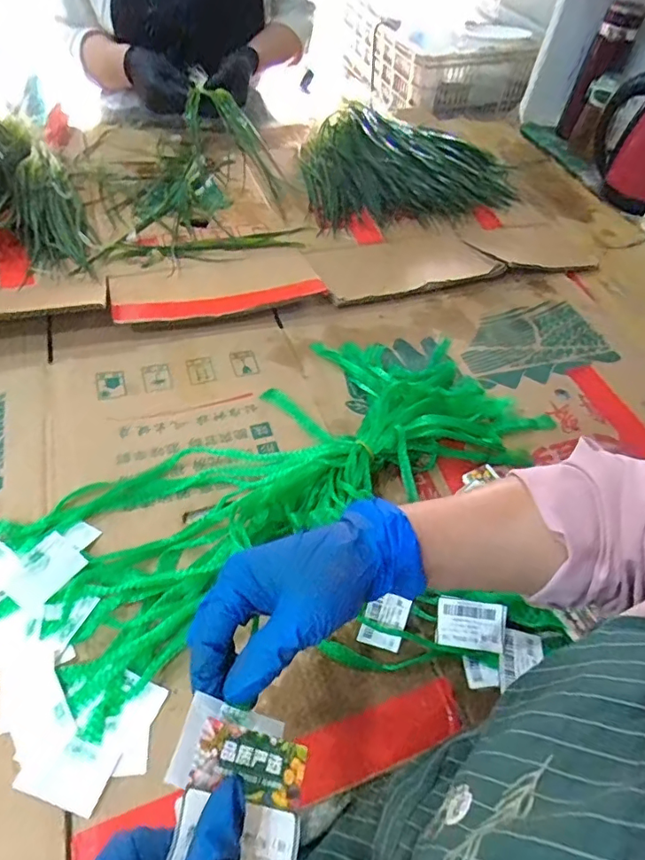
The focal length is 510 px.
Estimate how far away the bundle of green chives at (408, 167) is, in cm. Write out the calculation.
Edge pixels: (306, 190), (509, 168)
Actual size ≈ 37.3 cm
Apparent size = √((509 − 306)² + (190 − 168)²) = 204 px
Distance from the camera = focal length × actual size ÷ apparent size = 510 × 37.3 ÷ 204 = 93.2 cm
